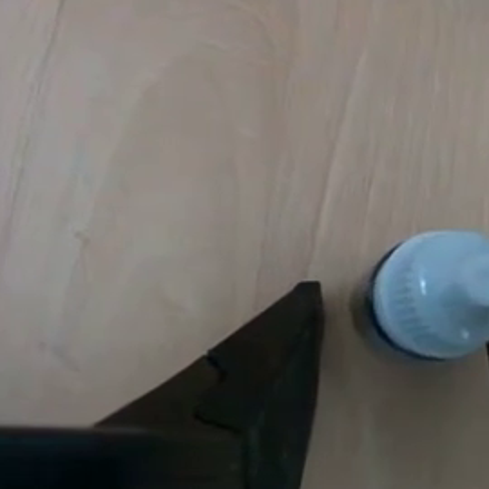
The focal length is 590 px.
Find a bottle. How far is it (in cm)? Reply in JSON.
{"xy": [437, 305], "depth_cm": 7.3}
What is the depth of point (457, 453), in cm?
9.5
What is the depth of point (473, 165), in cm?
10.4
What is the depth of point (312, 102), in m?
0.103
